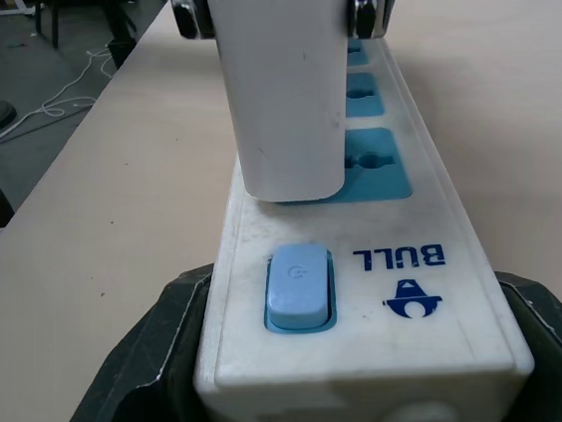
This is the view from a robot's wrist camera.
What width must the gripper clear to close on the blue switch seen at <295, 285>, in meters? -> Roughly 0.011 meters.
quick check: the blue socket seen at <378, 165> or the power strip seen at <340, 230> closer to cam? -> The power strip.
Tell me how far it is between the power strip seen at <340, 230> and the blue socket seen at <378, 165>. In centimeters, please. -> Roughly 3.0 centimeters.
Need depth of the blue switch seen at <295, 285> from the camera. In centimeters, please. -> Roughly 6.8 centimeters.
